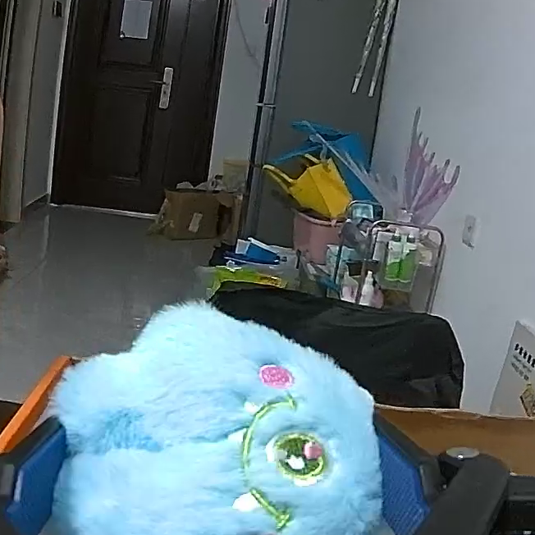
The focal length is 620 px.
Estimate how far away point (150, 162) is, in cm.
457.3
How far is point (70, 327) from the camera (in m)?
2.505
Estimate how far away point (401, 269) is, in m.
1.763
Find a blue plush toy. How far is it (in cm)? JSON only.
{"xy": [223, 457], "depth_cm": 11.9}
